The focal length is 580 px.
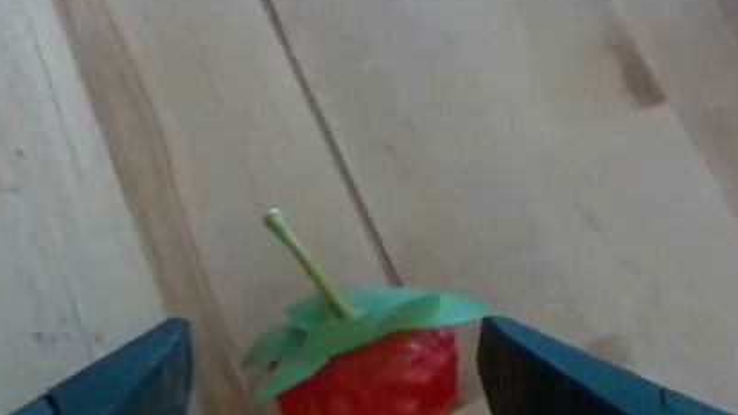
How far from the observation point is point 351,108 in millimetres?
131

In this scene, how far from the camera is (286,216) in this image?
0.118 meters

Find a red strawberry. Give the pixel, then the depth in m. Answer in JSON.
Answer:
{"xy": [372, 401], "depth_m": 0.093}

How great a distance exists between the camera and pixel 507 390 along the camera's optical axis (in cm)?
10.1

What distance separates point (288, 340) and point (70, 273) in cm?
4.3

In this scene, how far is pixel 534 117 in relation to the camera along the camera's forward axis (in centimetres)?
14.3

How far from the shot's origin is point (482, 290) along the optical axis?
0.411ft

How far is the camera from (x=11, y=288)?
98mm

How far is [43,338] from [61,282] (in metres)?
0.011

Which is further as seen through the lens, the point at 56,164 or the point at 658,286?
the point at 658,286

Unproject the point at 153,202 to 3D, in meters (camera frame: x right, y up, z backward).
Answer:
(-0.043, 0.001, -0.111)

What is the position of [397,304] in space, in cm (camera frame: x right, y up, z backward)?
(0.4, -1.6, -9.8)

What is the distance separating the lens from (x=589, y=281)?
5.24 inches

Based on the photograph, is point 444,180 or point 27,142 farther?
point 444,180

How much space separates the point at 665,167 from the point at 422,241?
0.065m

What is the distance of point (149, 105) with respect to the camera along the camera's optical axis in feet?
0.386

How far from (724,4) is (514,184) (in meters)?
0.086

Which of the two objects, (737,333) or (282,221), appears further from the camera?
(737,333)
